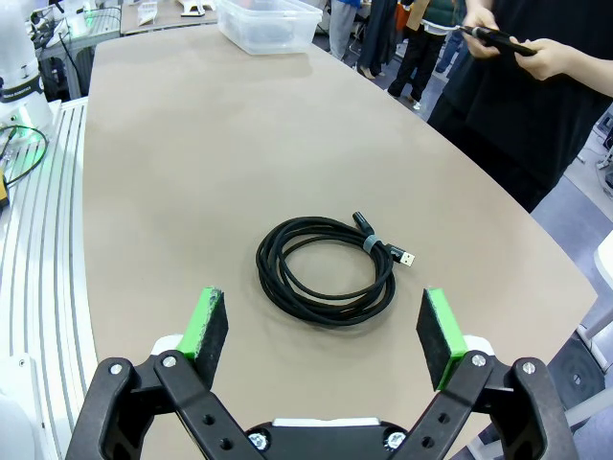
Tell me which of the spot at (162, 234) and the spot at (331, 310) sits nearer to the lens.
The spot at (331, 310)
For this image, is the camera closer to the spot at (235, 224) or not, when compared with the spot at (170, 63)?
Yes
what depth is the spot at (420, 410) at
26.0 centimeters
Compute the depth of the spot at (386, 252) in camera coordinates.
34.5 centimeters
